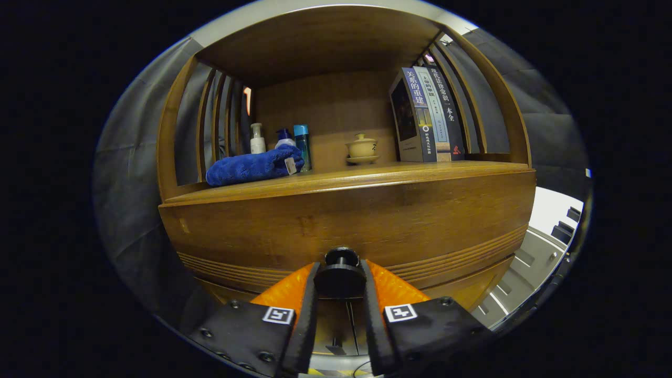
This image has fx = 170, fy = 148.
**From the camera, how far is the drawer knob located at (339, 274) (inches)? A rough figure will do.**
4 in

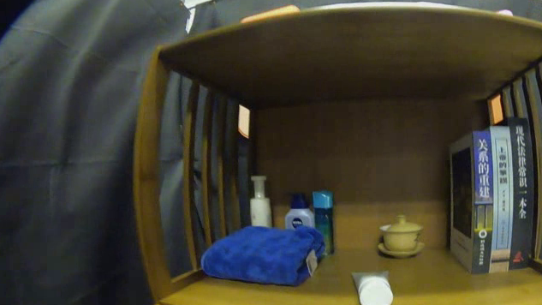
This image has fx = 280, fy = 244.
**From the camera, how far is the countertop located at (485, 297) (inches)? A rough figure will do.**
8 in

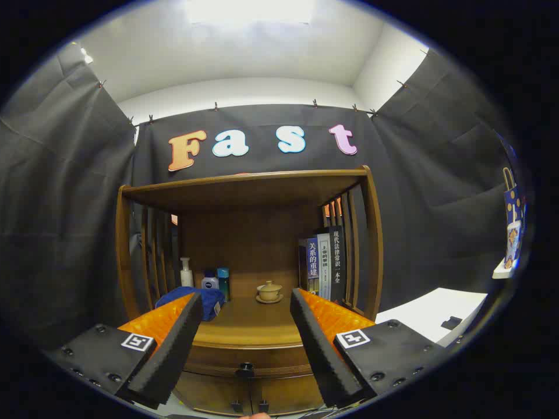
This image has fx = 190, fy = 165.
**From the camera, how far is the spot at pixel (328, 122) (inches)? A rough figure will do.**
65 in

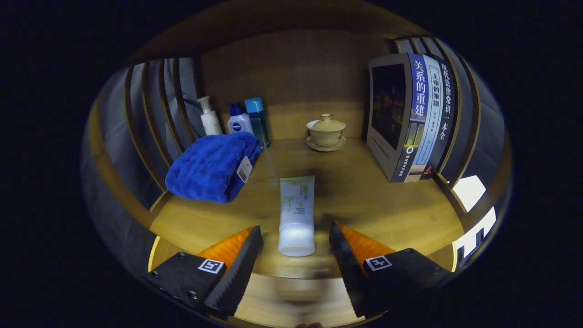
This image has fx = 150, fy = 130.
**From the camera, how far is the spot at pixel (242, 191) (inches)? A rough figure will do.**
10 in

